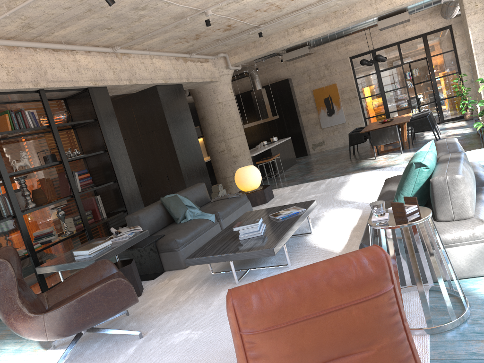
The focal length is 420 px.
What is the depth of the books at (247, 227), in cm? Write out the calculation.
Endpoints: (233, 230), (264, 224)
Actual size ≈ 31.4 cm
Size in the image = √((264 − 233)² + (230 − 224)²) = 32 px
Distance from the camera = focal length × actual size ÷ size in the image = 420 × 31.4 ÷ 32 = 412.1 cm
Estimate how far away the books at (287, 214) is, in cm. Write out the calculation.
Endpoints: (272, 219), (303, 208)
Actual size ≈ 35.3 cm
Size in the image = √((303 − 272)² + (219 − 208)²) = 33 px
Distance from the camera = focal length × actual size ÷ size in the image = 420 × 35.3 ÷ 33 = 449.3 cm
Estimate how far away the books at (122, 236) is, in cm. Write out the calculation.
Endpoints: (112, 241), (137, 231)
Actual size ≈ 28.5 cm
Size in the image = √((137 − 112)² + (241 − 231)²) = 27 px
Distance from the camera = focal length × actual size ÷ size in the image = 420 × 28.5 ÷ 27 = 443.3 cm
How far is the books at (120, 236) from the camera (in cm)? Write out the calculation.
Endpoints: (108, 237), (135, 235)
Actual size ≈ 27.4 cm
Size in the image = √((135 − 108)² + (237 − 235)²) = 27 px
Distance from the camera = focal length × actual size ÷ size in the image = 420 × 27.4 ÷ 27 = 426.2 cm
